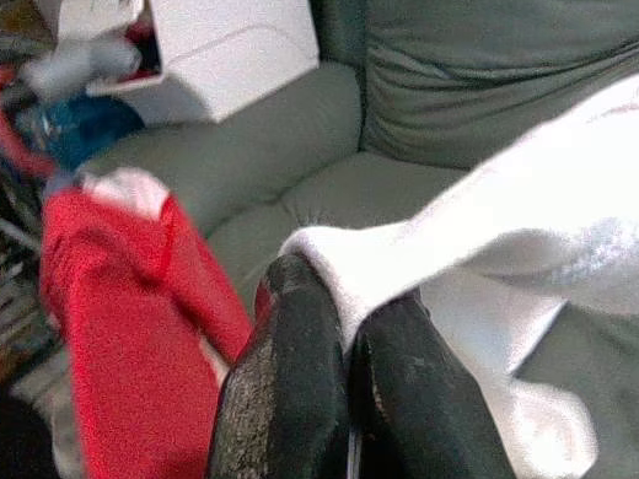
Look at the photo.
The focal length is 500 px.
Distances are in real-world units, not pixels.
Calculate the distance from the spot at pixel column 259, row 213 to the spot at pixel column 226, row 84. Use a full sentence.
Measured in 3D, the distance from the spot at pixel column 259, row 213 to the spot at pixel column 226, row 84 is 0.258 meters.
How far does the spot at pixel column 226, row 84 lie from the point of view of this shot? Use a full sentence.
The spot at pixel column 226, row 84 is at a depth of 0.915 meters.
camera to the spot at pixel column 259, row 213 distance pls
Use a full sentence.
In this image, the depth of the spot at pixel column 259, row 213 is roughly 0.853 meters.
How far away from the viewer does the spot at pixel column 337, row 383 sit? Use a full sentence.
Looking through the camera, the spot at pixel column 337, row 383 is about 0.061 meters away.
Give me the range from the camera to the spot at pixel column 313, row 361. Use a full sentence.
Along the camera's viewing axis, the spot at pixel column 313, row 361 is 0.062 meters out.
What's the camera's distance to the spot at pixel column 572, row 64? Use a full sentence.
The picture puts the spot at pixel column 572, row 64 at a depth of 0.752 meters.
